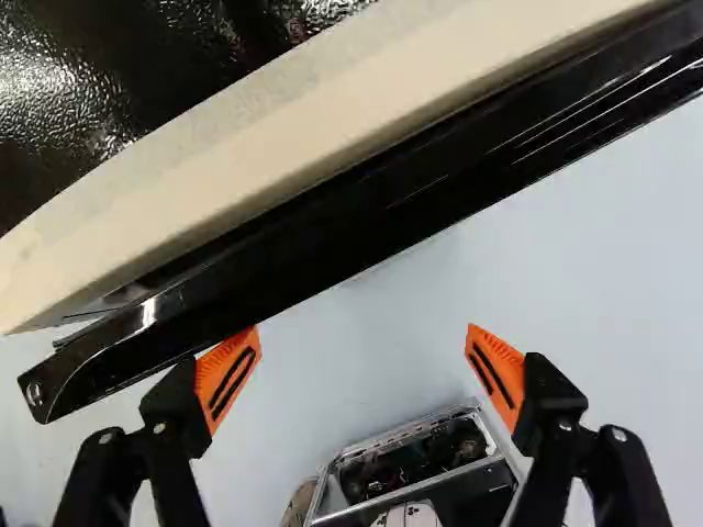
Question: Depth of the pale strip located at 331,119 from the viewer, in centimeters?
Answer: 11.3 centimeters

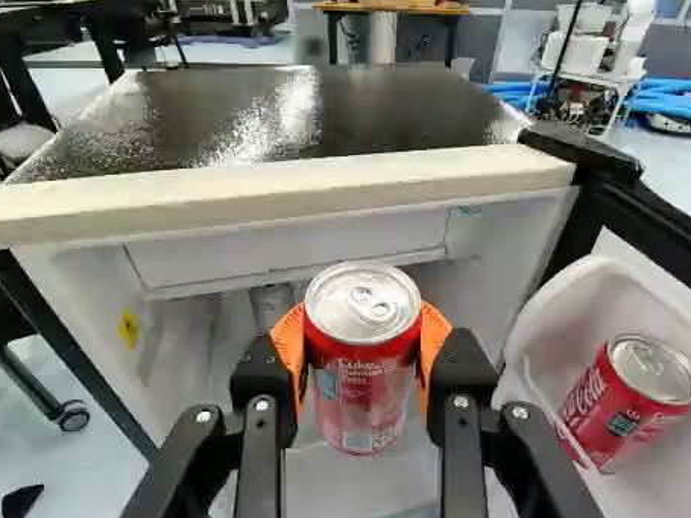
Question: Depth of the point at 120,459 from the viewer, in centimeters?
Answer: 86.8 centimeters

